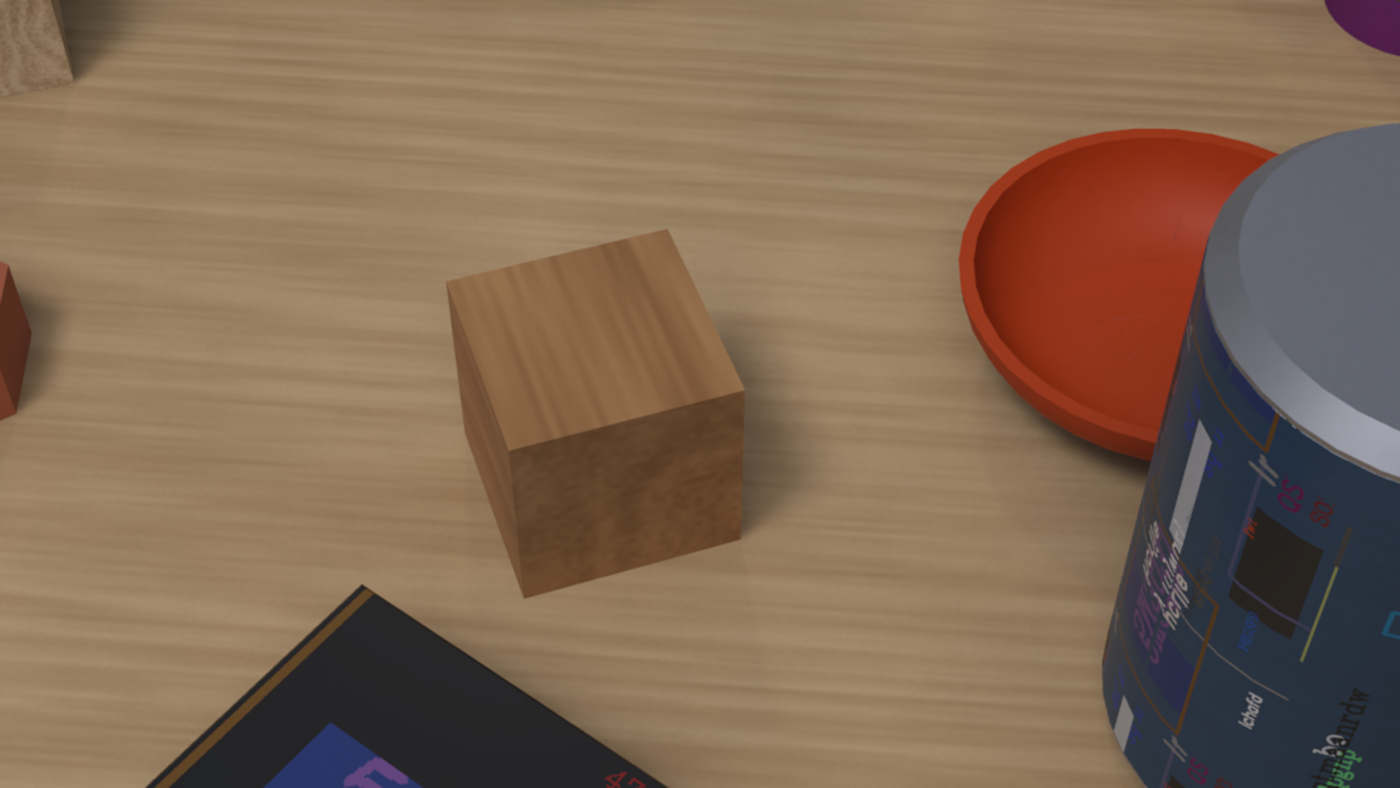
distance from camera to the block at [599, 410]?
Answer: 0.368 m.
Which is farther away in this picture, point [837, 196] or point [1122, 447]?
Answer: Point [837, 196].
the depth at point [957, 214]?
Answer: 0.463 m.
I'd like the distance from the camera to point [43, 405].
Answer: 0.426 m.
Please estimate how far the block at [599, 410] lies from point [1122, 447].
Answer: 0.101 m.
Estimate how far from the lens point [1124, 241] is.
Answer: 0.450 m.
